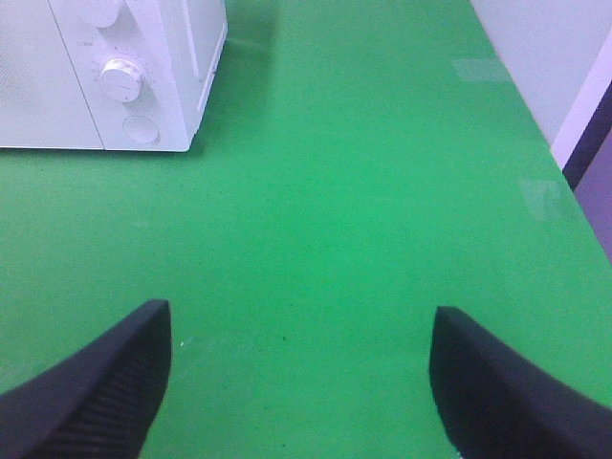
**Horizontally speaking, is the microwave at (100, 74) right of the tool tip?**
nope

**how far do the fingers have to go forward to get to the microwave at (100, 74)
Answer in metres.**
0.372 metres

